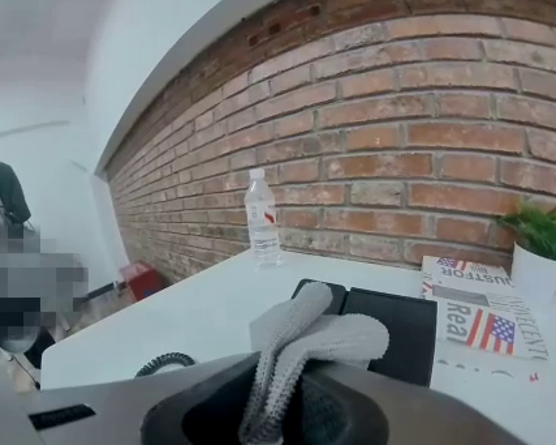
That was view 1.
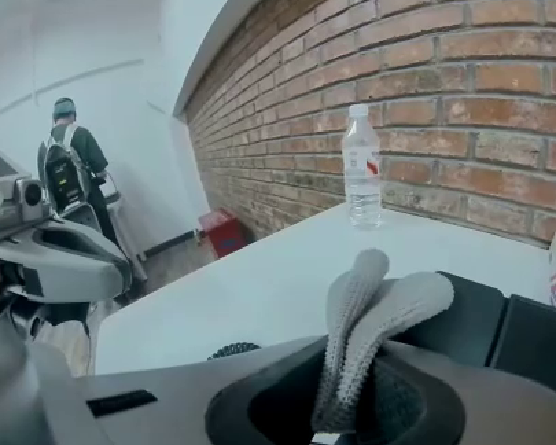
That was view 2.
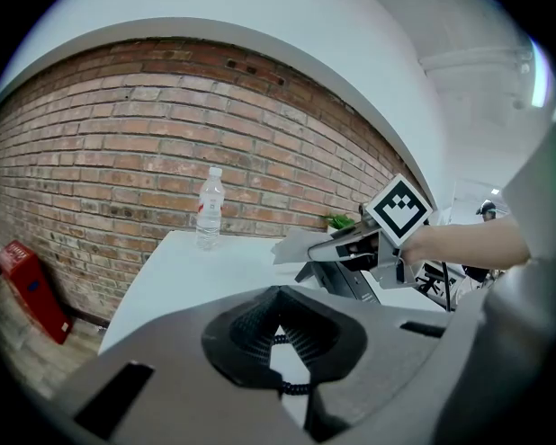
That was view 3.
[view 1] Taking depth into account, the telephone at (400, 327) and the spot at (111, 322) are 0.45 m apart.
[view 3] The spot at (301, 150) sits 0.50 m from the camera.
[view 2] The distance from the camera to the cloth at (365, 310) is 0.09 m.
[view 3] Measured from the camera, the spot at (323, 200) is 0.62 m away.
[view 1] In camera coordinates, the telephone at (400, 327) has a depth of 0.12 m.
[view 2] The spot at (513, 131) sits 0.17 m from the camera.
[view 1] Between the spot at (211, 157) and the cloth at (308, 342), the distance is 0.72 m.
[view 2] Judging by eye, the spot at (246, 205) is 1.33 m from the camera.
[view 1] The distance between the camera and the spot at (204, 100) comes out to 0.65 m.
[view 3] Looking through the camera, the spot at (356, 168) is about 0.64 m away.
